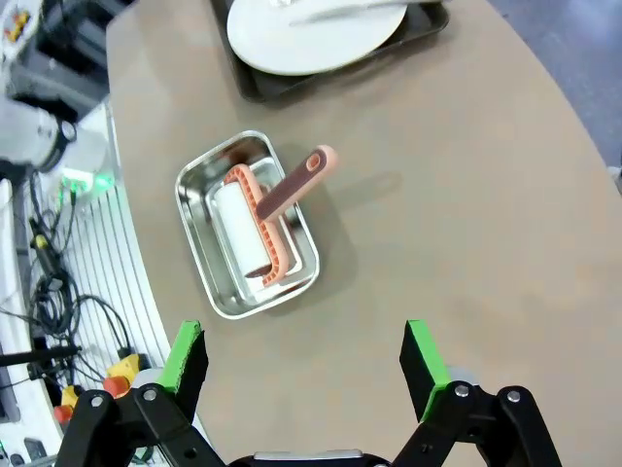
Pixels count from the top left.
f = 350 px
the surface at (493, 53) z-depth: 0.36m
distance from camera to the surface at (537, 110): 0.34m
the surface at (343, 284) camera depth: 0.38m
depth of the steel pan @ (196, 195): 0.41m
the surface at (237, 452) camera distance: 0.39m
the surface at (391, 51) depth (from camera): 0.40m
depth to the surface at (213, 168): 0.40m
